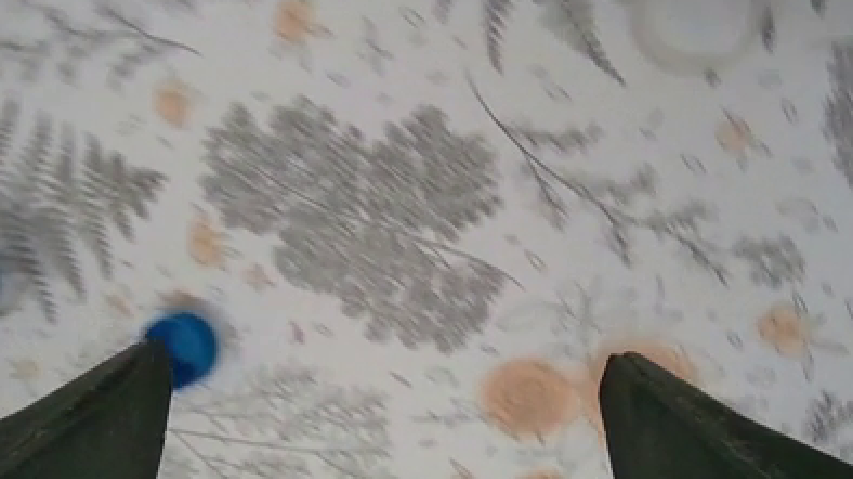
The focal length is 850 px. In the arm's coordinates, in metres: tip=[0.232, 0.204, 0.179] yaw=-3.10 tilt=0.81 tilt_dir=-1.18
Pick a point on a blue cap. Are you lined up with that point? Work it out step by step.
Blue cap: at (185, 334)
Spot straight below the gripper: (547, 256)
Gap right in the picture: about -0.145 m
Gap up in the picture: about -0.037 m
Picture right, in the arm's axes = (cos(yaw), sin(yaw)) = (cos(-3.10), sin(-3.10)) = (-0.999, -0.042)
Picture up, in the arm's axes = (-sin(yaw), cos(yaw)) = (0.042, -0.999)
Move = gap right * picture right + gap up * picture up = -0.145 * (-0.999, -0.042) + (-0.037) * (0.042, -0.999) = (0.143, 0.043) m
New position = tip + move = (0.232, 0.204) + (0.143, 0.043) = (0.375, 0.247) m
Length of the move = sqrt(0.143^2 + 0.043^2) = 0.149 m
Lined up (within 0.02 m)? 0.149 >= 0.02, so no
